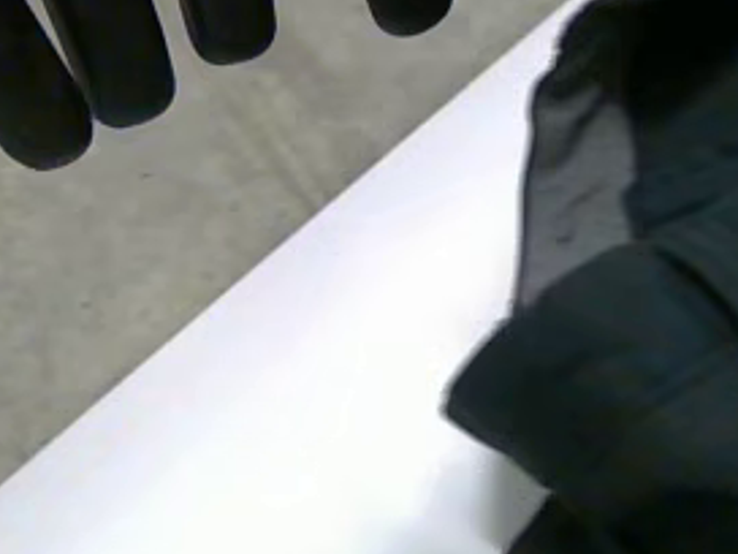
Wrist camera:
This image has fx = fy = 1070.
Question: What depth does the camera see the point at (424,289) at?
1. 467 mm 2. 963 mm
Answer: 1.

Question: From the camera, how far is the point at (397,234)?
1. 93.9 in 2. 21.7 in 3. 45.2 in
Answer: 2.

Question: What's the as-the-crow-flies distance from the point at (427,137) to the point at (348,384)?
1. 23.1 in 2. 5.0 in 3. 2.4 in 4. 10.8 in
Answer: 4.

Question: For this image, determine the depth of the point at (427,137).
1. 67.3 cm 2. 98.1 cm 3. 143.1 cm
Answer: 1.

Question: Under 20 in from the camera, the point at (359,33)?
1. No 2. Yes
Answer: 1.

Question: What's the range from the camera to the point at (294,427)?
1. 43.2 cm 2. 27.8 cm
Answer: 1.

